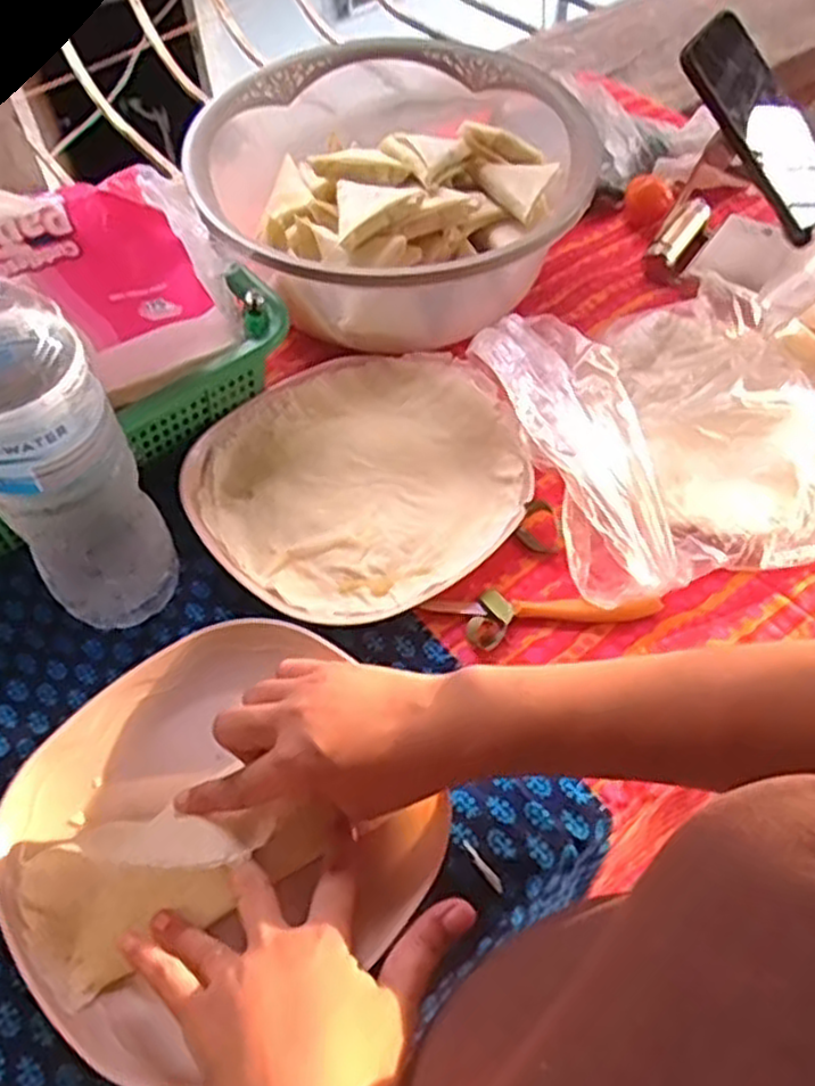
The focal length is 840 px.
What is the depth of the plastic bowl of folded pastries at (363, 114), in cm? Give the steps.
Endpoints: (181, 168), (601, 168)
Real size ≈ 33.8 cm
Apparent size = 601 − 181 = 420 px
Distance = focal length × real size ÷ apparent size = 840 × 33.8 ÷ 420 = 67.6 cm
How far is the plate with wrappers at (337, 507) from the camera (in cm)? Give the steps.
Endpoints: (180, 488), (535, 488)
Real size ≈ 24.6 cm
Apparent size = 535 − 180 = 355 px
Distance = focal length × real size ÷ apparent size = 840 × 24.6 ÷ 355 = 58.2 cm
